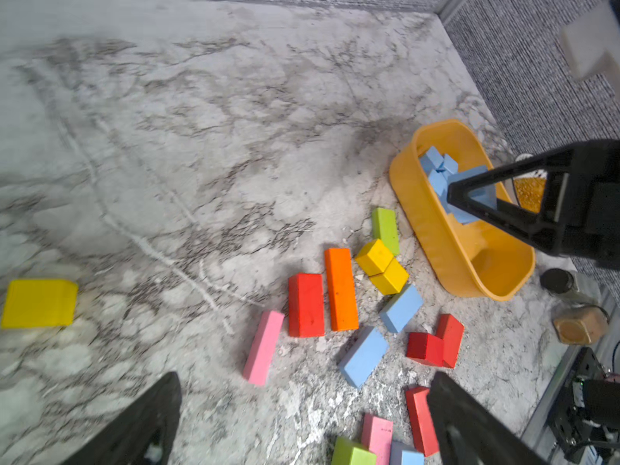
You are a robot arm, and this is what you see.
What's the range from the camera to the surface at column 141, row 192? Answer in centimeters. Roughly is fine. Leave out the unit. 24
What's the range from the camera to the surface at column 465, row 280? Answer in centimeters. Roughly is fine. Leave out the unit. 34
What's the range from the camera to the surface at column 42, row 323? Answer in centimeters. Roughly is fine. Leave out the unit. 17
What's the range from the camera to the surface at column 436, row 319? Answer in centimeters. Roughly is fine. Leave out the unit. 36
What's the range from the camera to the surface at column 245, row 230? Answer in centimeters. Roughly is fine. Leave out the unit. 28
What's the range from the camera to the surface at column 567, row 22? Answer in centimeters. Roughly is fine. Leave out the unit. 52
